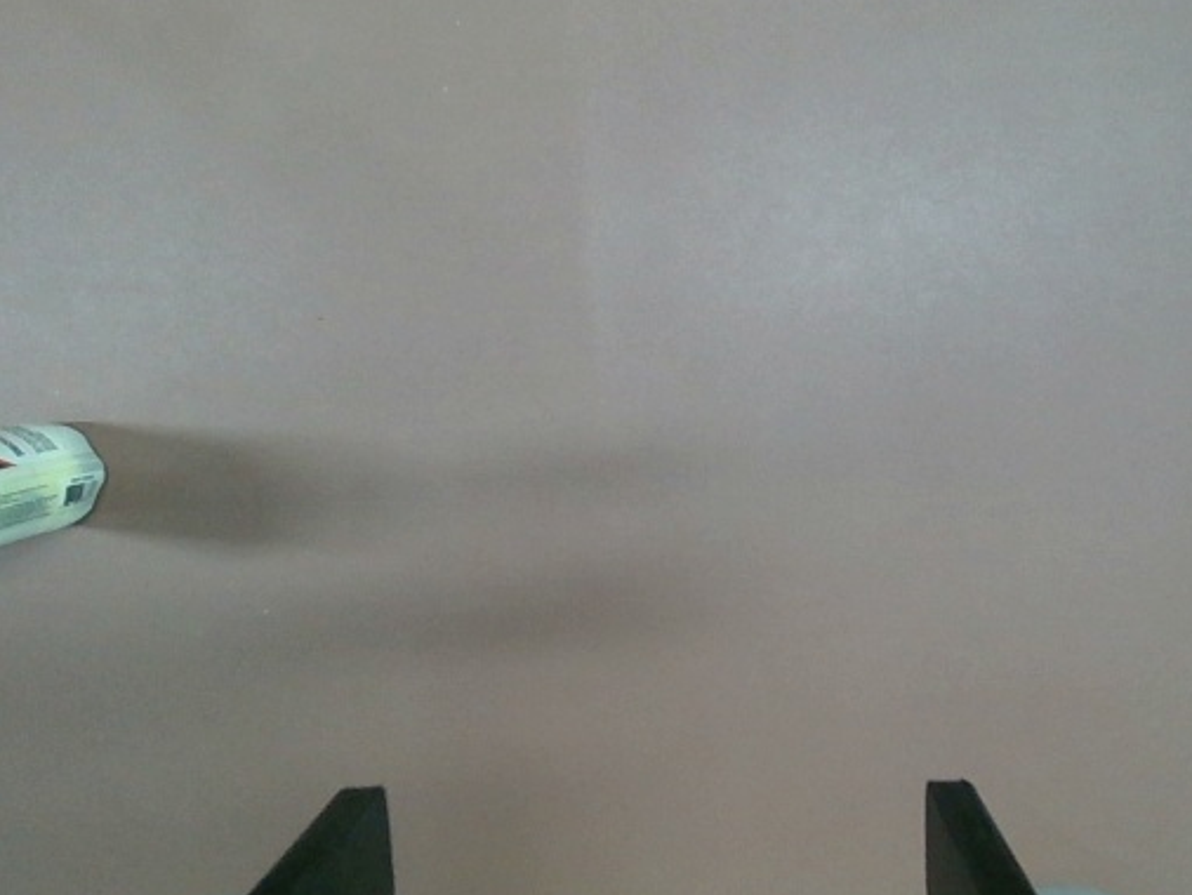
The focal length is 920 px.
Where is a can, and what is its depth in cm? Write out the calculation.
Location: (29, 486)
Edge pixels: (21, 424), (37, 536)
Size in the image = √((37 - 21)² + (536 - 424)²) = 113 px
Actual size ≈ 7.0 cm
Distance from the camera = focal length · actual size / size in the image = 920 · 7.0 / 113 = 57.0 cm
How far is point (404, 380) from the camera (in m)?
0.609
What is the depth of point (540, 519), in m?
0.623
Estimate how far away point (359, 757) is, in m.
0.651
